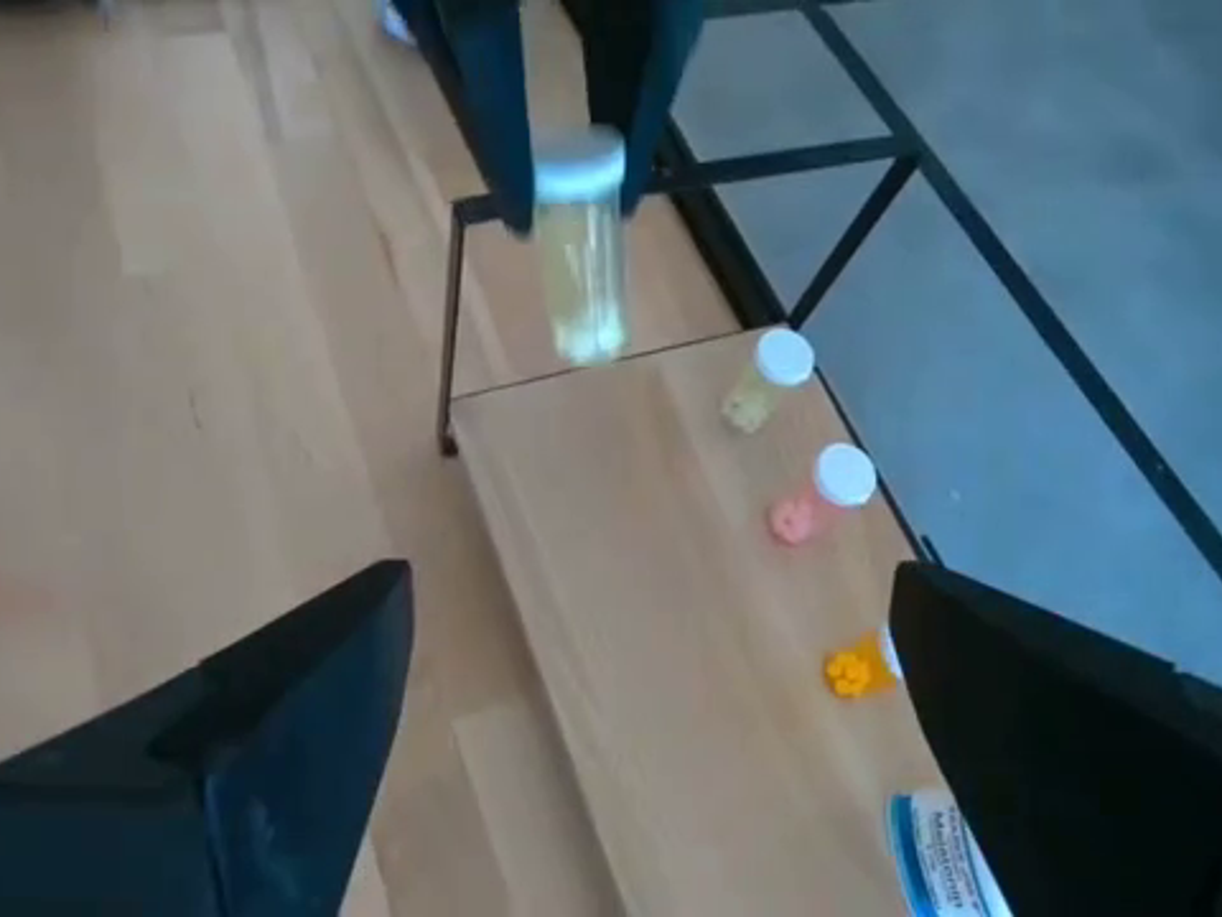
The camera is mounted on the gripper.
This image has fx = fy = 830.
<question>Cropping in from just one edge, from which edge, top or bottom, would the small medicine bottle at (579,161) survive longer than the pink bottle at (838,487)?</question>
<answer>Bottom</answer>
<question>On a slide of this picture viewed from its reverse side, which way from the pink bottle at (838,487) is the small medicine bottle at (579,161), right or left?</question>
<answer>Right</answer>
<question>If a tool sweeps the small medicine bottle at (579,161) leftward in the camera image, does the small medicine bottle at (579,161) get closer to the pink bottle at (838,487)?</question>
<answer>No</answer>
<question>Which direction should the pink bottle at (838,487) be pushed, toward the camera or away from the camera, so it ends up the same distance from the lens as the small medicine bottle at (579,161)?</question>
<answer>Toward the camera</answer>
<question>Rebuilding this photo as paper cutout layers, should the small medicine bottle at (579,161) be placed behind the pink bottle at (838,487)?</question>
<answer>No</answer>
